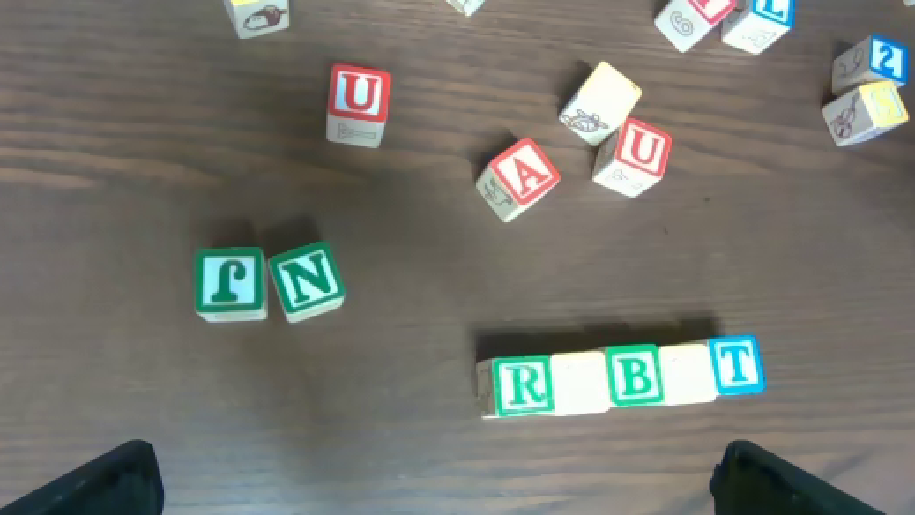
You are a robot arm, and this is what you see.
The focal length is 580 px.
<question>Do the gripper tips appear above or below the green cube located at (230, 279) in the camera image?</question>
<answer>Below.</answer>
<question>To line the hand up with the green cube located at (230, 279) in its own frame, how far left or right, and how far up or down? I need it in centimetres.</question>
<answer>Left: 9.2 cm; down: 4.6 cm.</answer>
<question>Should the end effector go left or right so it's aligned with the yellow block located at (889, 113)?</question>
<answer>Right.</answer>
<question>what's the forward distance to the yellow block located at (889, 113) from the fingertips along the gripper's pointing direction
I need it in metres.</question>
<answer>0.299 m.</answer>
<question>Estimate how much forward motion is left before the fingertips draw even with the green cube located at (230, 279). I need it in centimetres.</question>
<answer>16.3 cm.</answer>
